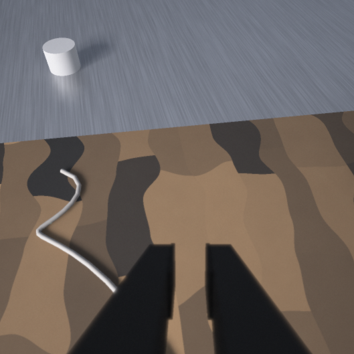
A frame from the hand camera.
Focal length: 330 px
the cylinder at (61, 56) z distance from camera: 343 mm
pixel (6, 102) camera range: 330 mm
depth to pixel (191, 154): 280 mm
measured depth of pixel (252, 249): 222 mm
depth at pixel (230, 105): 321 mm
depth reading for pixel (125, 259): 219 mm
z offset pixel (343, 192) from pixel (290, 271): 40 mm
